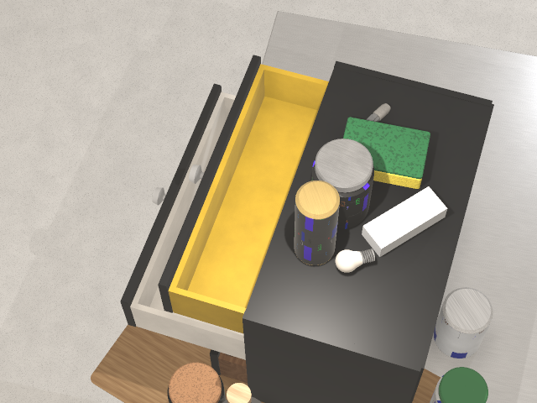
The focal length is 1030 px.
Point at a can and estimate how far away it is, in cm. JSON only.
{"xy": [315, 222], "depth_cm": 122.2}
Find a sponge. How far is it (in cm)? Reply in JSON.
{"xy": [392, 150], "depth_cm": 137.5}
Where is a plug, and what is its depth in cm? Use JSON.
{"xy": [379, 112], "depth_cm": 142.9}
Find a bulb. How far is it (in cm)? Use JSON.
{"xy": [353, 259], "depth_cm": 130.4}
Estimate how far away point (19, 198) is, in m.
2.559
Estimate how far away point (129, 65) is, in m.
2.755
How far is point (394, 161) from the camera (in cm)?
136.6
